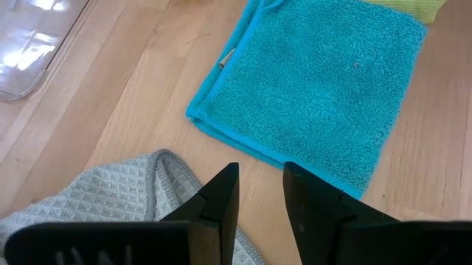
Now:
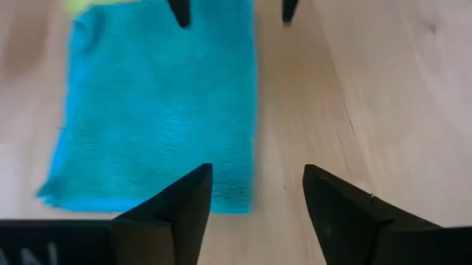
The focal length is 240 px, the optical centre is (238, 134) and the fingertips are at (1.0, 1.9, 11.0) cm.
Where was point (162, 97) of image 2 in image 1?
[316, 80]
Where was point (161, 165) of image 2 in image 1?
[298, 132]
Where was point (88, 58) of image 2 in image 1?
[266, 19]
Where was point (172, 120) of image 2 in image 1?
[318, 102]
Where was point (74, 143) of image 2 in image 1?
[230, 81]
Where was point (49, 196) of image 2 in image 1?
[201, 112]
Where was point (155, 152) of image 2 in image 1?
[295, 120]
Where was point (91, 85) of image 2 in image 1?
[258, 42]
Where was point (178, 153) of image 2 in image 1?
[314, 129]
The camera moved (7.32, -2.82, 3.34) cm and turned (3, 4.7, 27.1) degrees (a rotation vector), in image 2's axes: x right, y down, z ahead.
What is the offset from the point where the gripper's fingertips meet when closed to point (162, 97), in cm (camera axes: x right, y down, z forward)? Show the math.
Same point in image 1: (316, 80)
Lens distortion: small
With the camera's turn undone = (316, 80) rotated by (-3, -4.7, -27.1) degrees = (266, 69)
Shift in x = 266 - 162 = 104 px
Pixels from centre = 266 - 238 = 28 px
Depth = (focal length * move right - pixels from centre * move ahead) / shift = (240 * 7.32 - 28 * 3.34) / 104 = (1756.8 - 93.52) / 104 = 1663.28 / 104 = 16.0 cm
Right of the camera = (x - centre x) * depth / focal length = (162 - 238) * 16.0 / 240 = -5.1 cm
Down from the camera = (y - centre y) * depth / focal length = (97 - 134) * 16.0 / 240 = -2.5 cm
From the fingertips = (right, down, depth) - fingertips = (-5.1, -2.5, 16.0) - (1.0, 1.9, 11.0) = (-6.1, -4.4, 5.0) cm
Between the fingers? no
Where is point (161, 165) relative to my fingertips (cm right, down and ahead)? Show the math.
Same point in image 1: (298, 132)
Lens distortion: small
With the camera's turn undone = (298, 132) rotated by (-3, -4.7, -27.1) degrees = (274, 122)
Shift in x = 274 - 161 = 113 px
Pixels from centre = 274 - 238 = 36 px
Depth = (focal length * move right - pixels from centre * move ahead) / shift = (240 * 7.32 - 36 * 3.34) / 113 = (1756.8 - 120.24) / 113 = 1636.56 / 113 = 14.5 cm
Right of the camera = (x - centre x) * depth / focal length = (161 - 238) * 14.5 / 240 = -4.7 cm
Down from the camera = (y - centre y) * depth / focal length = (165 - 134) * 14.5 / 240 = 1.9 cm
From the fingertips = (right, down, depth) - fingertips = (-4.7, 1.9, 14.5) - (1.0, 1.9, 11.0) = (-5.7, 0.0, 3.5) cm
Between the fingers? no
